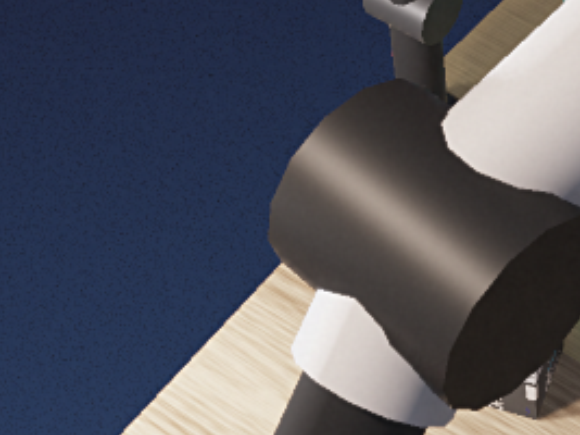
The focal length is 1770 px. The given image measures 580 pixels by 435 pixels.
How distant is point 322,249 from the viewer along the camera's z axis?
751 mm

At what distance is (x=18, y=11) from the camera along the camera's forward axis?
9.299 feet

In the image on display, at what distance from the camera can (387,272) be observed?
2.390 feet

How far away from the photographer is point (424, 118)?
2.479 feet
